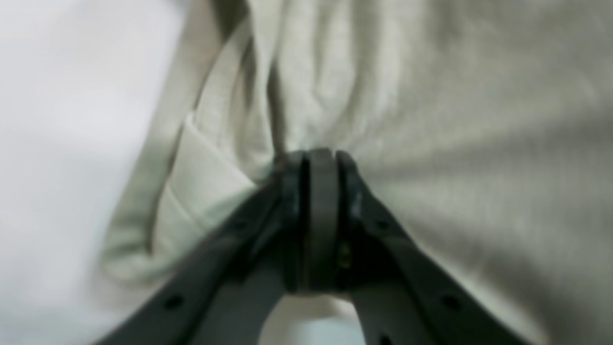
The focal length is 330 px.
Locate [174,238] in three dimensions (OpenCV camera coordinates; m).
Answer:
(-0.050, 0.025, 0.126)

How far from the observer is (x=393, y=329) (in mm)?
71

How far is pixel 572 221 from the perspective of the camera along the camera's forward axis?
12.2 cm

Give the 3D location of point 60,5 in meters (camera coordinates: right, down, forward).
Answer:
(-0.107, -0.072, 0.151)

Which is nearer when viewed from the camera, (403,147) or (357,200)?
(357,200)

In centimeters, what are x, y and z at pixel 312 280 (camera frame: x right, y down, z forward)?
(0.2, 3.3, 9.8)

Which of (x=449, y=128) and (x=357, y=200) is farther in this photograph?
(x=449, y=128)

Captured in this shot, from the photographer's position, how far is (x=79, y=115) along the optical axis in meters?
0.145

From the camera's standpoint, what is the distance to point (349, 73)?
0.130m

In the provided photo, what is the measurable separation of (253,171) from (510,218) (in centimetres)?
10.0

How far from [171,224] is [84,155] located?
5.3cm

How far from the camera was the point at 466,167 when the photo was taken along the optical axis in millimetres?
127

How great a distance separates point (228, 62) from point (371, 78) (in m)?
0.056

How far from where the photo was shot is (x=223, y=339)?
6.7cm

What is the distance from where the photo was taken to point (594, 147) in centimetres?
12.3

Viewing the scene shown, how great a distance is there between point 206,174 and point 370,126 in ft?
0.213

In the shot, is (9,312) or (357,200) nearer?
(357,200)

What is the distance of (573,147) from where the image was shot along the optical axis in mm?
124

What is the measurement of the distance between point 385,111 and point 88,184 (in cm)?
12.6

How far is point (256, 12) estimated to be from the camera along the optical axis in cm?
13.1

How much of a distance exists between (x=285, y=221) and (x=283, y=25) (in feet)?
0.262
